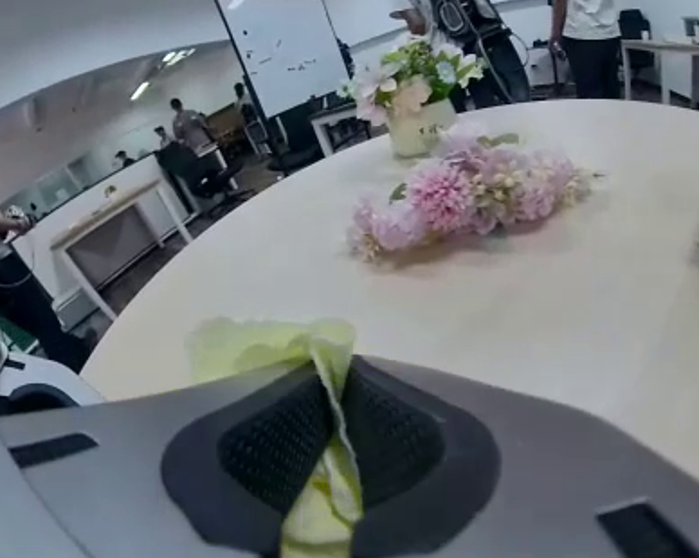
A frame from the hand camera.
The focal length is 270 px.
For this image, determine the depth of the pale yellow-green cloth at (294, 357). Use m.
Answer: 0.106
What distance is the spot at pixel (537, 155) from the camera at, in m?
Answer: 0.182
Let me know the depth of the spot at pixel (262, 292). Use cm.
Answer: 26.1
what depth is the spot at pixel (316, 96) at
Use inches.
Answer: 74.3
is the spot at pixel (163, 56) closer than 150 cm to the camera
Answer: no
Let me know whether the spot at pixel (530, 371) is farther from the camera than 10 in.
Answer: no
